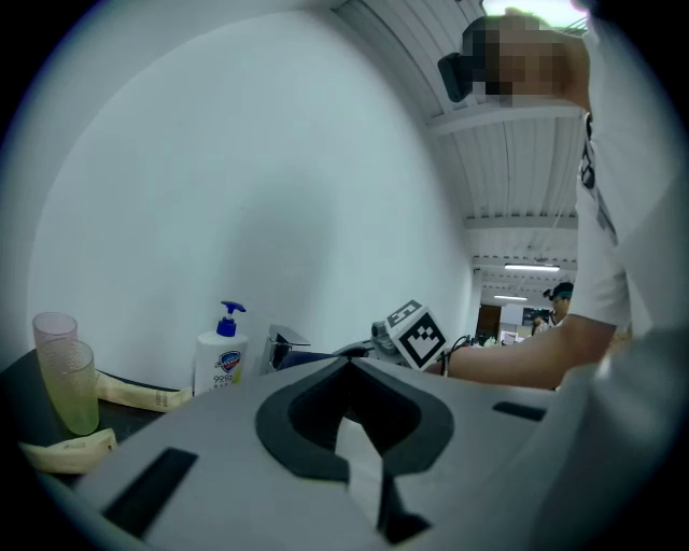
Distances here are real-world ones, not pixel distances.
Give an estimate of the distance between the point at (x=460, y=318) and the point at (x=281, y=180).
101.4 in
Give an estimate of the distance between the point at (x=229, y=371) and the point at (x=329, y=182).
20.0 in
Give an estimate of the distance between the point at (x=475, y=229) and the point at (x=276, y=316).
115.0 in
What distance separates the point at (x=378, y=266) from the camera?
23.5 in
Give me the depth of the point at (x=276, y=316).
13.9 in
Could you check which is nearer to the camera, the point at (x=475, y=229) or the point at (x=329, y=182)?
the point at (x=329, y=182)
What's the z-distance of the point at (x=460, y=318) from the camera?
78.2 in
